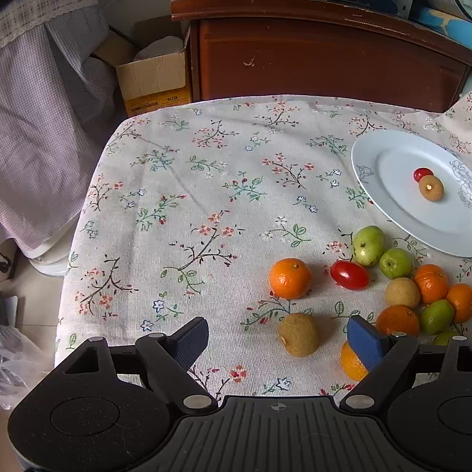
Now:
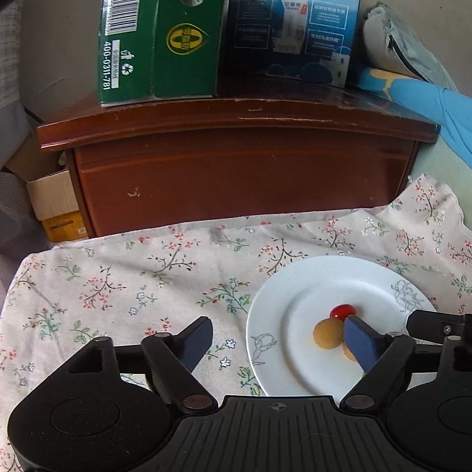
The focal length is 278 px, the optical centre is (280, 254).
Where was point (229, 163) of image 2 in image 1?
[330, 52]
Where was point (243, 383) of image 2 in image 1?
[350, 197]
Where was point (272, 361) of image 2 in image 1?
[373, 183]
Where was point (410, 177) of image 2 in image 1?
[461, 95]
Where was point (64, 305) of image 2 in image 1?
[176, 146]
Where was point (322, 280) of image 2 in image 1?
[400, 146]
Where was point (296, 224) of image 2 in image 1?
[373, 111]
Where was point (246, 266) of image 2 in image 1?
[339, 129]
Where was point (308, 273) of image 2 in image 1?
[389, 139]
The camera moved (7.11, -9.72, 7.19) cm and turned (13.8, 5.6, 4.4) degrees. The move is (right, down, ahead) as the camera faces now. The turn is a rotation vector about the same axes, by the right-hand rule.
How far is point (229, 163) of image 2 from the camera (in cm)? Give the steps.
In image 1: (330, 52)
Lens distortion: too large to triangulate
Depth by eye ≈ 28.3 cm
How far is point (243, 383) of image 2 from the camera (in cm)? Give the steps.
In image 1: (350, 197)
Lens distortion: too large to triangulate
Depth by eye ≈ 20.4 cm
